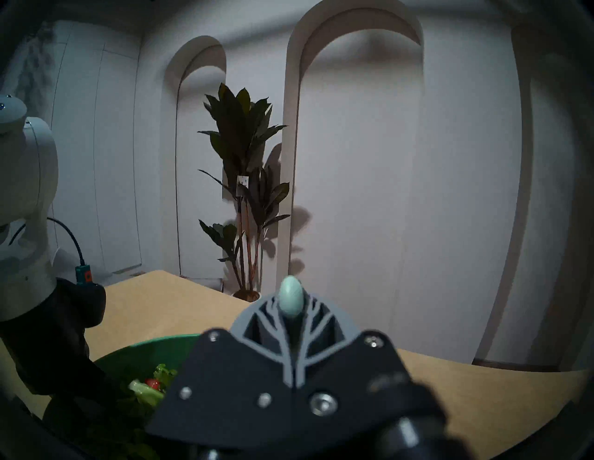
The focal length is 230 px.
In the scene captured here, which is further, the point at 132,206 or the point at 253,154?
the point at 132,206

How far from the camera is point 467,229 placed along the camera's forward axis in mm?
1036

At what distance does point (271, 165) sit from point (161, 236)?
4.617 feet

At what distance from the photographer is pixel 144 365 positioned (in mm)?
225

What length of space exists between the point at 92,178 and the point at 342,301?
7.895 ft

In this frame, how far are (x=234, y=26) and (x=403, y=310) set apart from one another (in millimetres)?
2222

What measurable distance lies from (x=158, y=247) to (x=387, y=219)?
2107 mm

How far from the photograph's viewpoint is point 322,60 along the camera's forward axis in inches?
54.40

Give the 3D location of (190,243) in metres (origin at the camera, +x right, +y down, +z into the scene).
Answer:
(-1.026, 0.131, 2.195)

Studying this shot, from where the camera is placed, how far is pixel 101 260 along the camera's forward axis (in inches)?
77.86

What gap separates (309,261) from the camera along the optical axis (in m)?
1.662

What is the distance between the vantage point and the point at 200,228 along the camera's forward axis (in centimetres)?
210.0

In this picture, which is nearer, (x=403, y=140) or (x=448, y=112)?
(x=448, y=112)

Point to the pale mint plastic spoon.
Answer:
(290, 295)

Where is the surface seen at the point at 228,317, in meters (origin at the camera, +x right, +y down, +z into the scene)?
(-0.126, 0.167, 0.424)

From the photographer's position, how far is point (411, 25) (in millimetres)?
1065

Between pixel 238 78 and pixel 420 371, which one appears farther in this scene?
pixel 238 78

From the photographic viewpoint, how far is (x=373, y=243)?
1.435 metres
